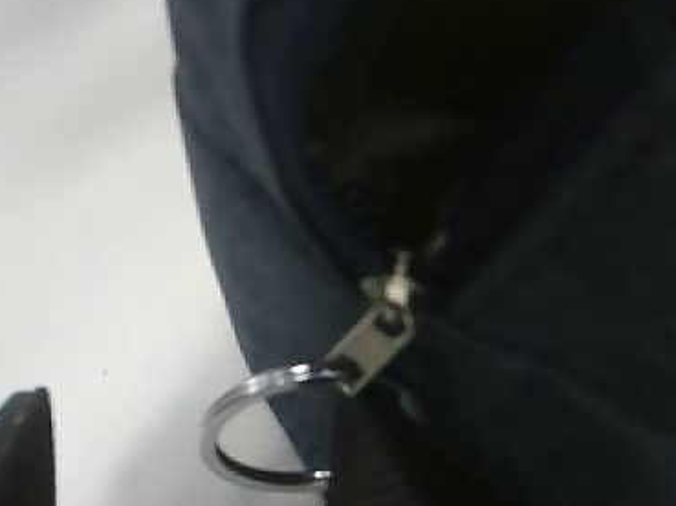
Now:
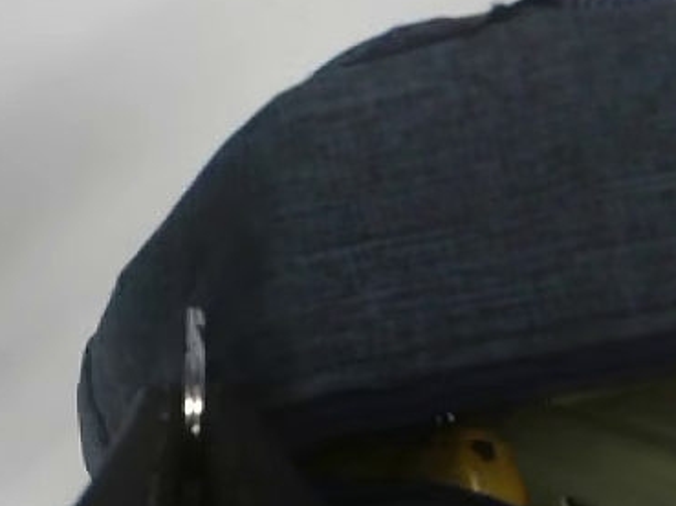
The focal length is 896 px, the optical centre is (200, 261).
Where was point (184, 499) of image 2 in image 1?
on the gripper
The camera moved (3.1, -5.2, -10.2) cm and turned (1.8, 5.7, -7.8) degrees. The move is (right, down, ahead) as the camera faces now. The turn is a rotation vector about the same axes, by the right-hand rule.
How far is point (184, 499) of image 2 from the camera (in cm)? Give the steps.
Match in image 1: it moves with the camera, so can't triangulate
Depth by eye: about 10.2 cm
